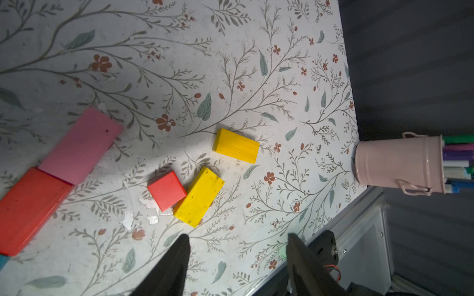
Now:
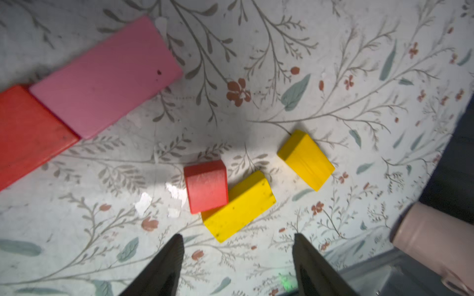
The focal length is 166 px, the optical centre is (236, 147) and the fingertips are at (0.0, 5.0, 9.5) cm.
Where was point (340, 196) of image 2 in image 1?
[284, 161]
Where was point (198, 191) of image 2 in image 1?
[162, 196]
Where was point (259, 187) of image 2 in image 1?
[205, 175]
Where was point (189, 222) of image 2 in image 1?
[168, 223]
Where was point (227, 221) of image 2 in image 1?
[192, 208]
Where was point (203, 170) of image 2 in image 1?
[160, 180]
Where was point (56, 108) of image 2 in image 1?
[55, 172]
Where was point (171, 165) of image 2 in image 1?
[138, 185]
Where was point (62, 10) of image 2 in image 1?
[46, 122]
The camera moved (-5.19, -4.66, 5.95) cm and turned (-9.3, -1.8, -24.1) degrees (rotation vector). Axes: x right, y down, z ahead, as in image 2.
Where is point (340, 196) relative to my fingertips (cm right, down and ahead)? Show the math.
Same point in image 1: (284, 161)
Lens distortion: small
Without the rotation = (284, 161) rotated by (9.3, 1.8, 24.1) degrees = (285, 154)
Shift in x = 285 - 340 = -55 px
Pixels from centre = 285 - 236 = 49 px
Depth = (focal length * move right - pixels from centre * move ahead) / shift = (166 * (-5.19) - 49 * 5.95) / (-55) = (-861.54 - 291.55) / (-55) = -1153.09 / (-55) = 21.0 cm
Right of the camera ≈ 13.2 cm
Down from the camera ≈ 5.7 cm
Offset = (right, down, depth) - fingertips = (13.2, 5.7, 21.0) - (0.0, 5.0, 9.5) = (13.2, 0.7, 11.5) cm
If I closed now, would that point be between the fingertips? no
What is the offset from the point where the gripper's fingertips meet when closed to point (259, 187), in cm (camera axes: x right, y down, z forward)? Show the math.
Same point in image 1: (205, 175)
Lens distortion: small
Without the rotation = (205, 175) rotated by (9.3, 1.8, 24.1) degrees = (207, 135)
Shift in x = 207 - 259 = -52 px
Pixels from centre = 207 - 236 = -29 px
Depth = (focal length * move right - pixels from centre * move ahead) / shift = (166 * (-5.19) - (-29) * 5.95) / (-52) = (-861.54 - (-172.55)) / (-52) = -688.99 / (-52) = 13.2 cm
Right of the camera ≈ 1.8 cm
Down from the camera ≈ 3.0 cm
Offset = (right, down, depth) - fingertips = (1.8, 3.0, 13.2) - (0.0, 5.0, 9.5) = (1.8, -2.0, 3.7) cm
If I closed now, would that point be between the fingertips? no
